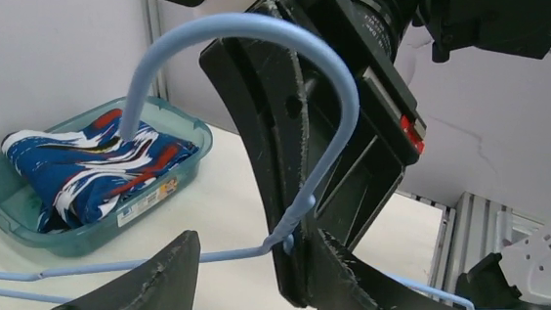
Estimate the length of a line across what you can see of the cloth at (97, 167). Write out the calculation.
Physical size ≈ 27.8 cm
Edges: (30, 183), (194, 145)
Size in pixels = √((194 - 30)² + (183 - 145)²) = 168 px
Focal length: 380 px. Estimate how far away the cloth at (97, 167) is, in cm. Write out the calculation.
Depth = focal length · physical size / size in pixels = 380 · 27.8 / 168 = 62.9 cm
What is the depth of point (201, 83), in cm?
90.8
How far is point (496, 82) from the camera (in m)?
0.62
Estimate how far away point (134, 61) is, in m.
0.85
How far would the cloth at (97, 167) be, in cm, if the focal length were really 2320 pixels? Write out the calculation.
Depth = focal length · physical size / size in pixels = 2320 · 27.8 / 168 = 383.9 cm
